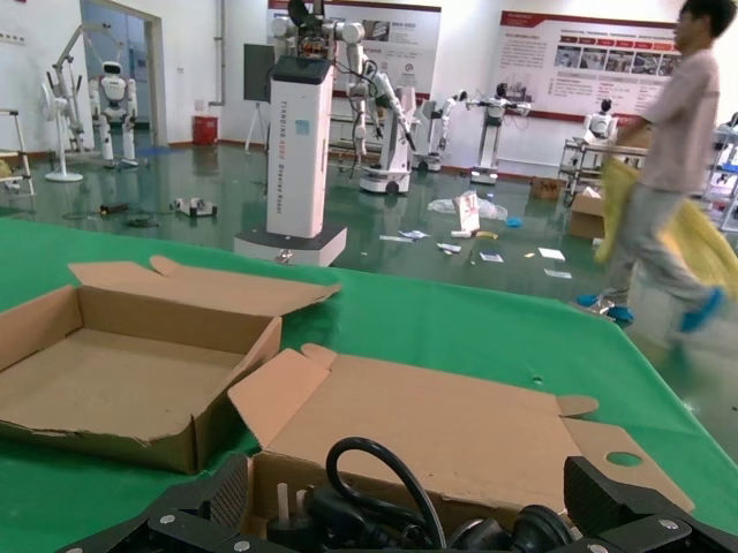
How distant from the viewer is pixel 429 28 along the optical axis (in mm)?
6207

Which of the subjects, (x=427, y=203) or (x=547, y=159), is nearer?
(x=427, y=203)

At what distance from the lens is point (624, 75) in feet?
19.506

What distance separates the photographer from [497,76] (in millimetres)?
6252

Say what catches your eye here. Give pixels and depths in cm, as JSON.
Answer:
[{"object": "lid", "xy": [461, 421], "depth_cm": 37.9}, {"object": "walking person", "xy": [680, 151], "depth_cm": 208.6}]

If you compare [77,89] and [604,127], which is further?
[604,127]

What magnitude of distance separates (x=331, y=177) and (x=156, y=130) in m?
2.844

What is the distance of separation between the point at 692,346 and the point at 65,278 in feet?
10.093

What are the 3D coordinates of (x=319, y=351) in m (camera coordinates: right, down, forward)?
(-0.057, 0.081, 0.502)

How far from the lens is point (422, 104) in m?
6.471

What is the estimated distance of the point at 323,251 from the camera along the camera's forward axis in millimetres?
2589

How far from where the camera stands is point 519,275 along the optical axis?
3.355 meters

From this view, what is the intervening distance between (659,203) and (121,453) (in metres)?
2.515

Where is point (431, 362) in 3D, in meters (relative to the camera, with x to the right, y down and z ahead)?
(0.070, 0.096, 0.524)

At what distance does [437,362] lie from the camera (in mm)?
525

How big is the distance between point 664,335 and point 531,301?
253.0cm

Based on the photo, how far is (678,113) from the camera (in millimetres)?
2064

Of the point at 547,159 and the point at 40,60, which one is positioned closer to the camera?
the point at 40,60
